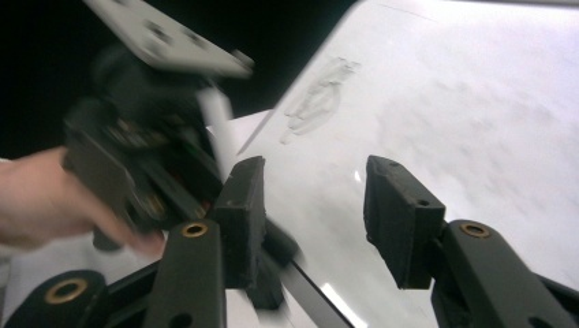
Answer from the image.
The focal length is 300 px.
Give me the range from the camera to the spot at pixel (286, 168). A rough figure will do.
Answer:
31 centimeters
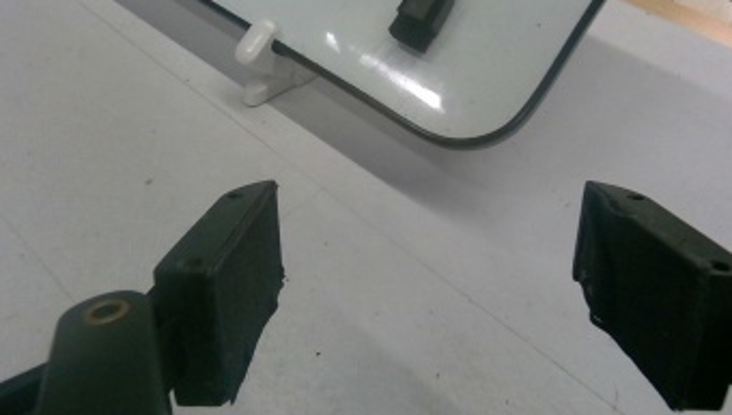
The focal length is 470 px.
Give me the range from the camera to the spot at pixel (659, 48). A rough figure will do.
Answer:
30 centimeters
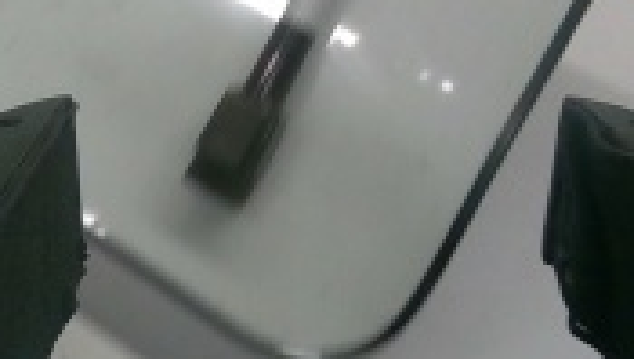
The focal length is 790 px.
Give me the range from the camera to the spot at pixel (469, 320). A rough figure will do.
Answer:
24 centimeters
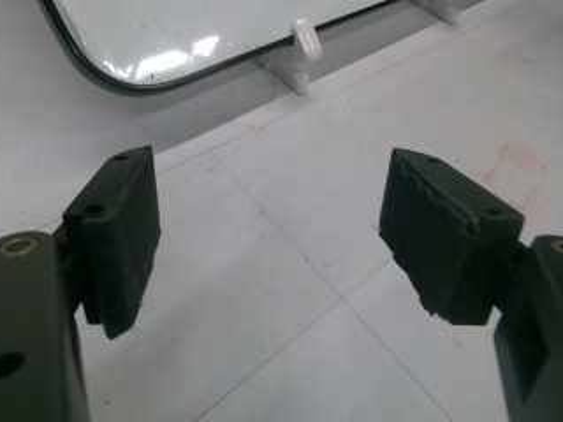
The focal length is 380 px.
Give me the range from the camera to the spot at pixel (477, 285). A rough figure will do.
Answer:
8 centimeters
